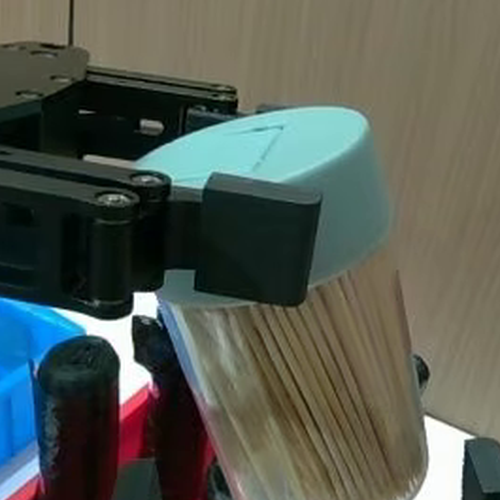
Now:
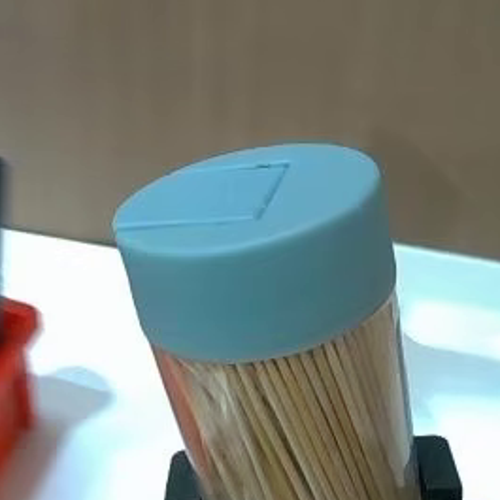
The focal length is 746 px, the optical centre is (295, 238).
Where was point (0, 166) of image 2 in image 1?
[425, 367]
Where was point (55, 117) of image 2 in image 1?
[406, 293]
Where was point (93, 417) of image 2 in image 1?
out of view
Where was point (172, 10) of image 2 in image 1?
out of view
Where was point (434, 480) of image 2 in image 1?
on the gripper
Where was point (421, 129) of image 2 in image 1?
out of view
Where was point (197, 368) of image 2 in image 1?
on the gripper
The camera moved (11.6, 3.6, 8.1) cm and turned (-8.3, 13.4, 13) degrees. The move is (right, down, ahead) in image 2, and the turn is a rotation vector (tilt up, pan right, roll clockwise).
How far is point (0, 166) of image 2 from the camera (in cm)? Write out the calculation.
Same point in image 1: (425, 367)
Lens distortion: small
Corrected for the turn = (425, 367) rotated by (8.3, -13.4, -13) degrees = (263, 245)
Disparity in x = 263 - 0 = 263 px
Pixels from centre = 263 - 295 = -32 px
Depth = (focal length · move right - pixels from centre · move ahead) / disparity = (746 · 11.6 - (-32) · 8.1) / 263 = (8653.6 - (-259.2)) / 263 = 8912.8 / 263 = 33.9 cm
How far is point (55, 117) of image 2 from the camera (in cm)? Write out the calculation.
Same point in image 1: (406, 293)
Lens distortion: small
Corrected for the turn = (406, 293) rotated by (8.3, -13.4, -13) degrees = (229, 179)
Disparity in x = 229 - 55 = 174 px
Pixels from centre = 229 - 295 = -66 px
Depth = (focal length · move right - pixels from centre · move ahead) / disparity = (746 · 11.6 - (-66) · 8.1) / 174 = (8653.6 - (-534.6)) / 174 = 9188.2 / 174 = 52.8 cm
